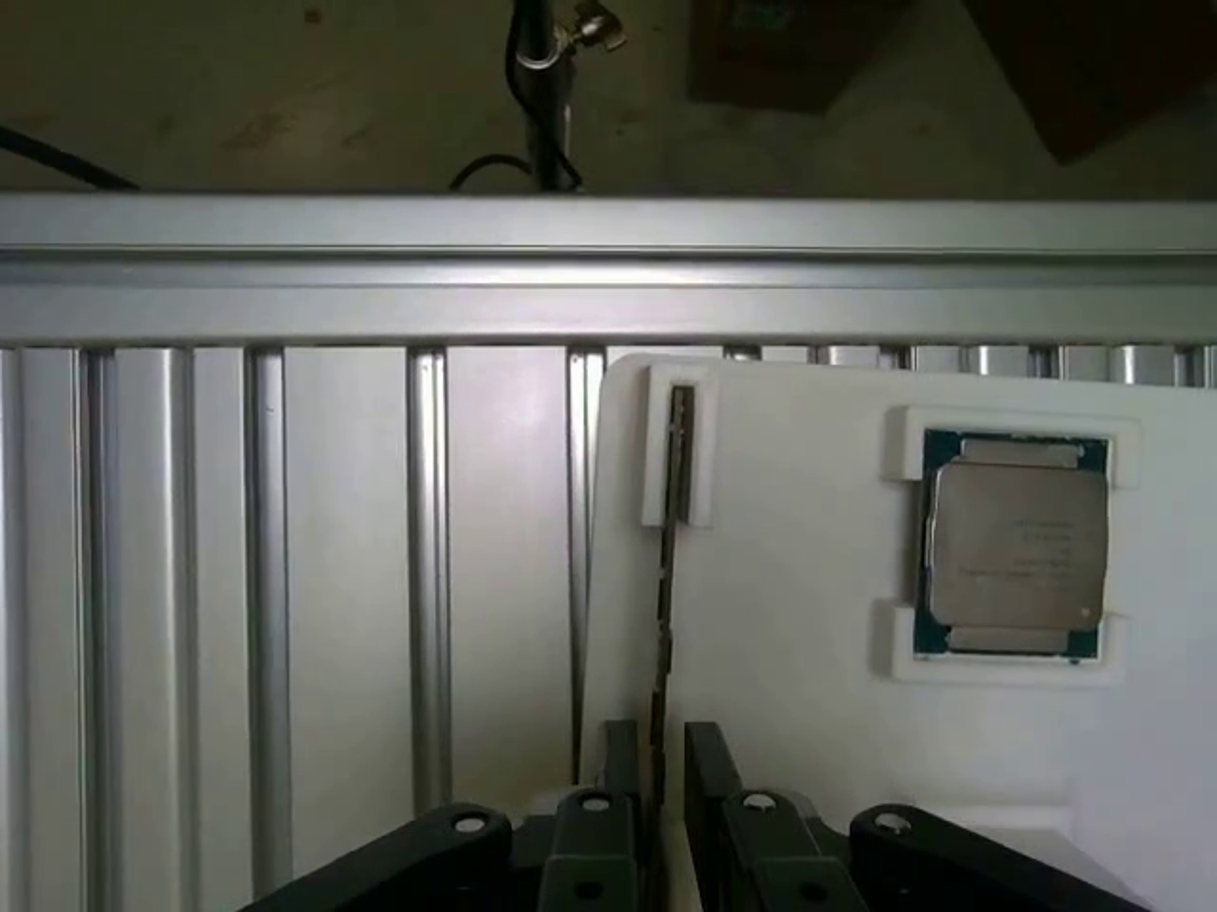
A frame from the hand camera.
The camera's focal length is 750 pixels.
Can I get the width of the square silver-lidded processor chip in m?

0.043 m

